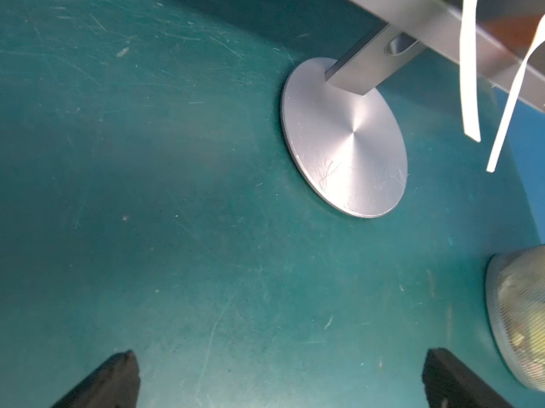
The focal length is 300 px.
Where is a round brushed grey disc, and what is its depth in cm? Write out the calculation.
Pixel: (340, 126)
Opposite edges: (302, 63), (384, 213)
Apparent size = sqrt((384 - 302)**2 + (213 - 63)**2) = 171 px
Real size ~ 18.6 cm
Depth = focal length * real size / apparent size = 300 * 18.6 / 171 = 32.6 cm
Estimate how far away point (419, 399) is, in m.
0.307
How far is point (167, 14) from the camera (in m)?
0.278
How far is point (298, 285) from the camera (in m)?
0.270
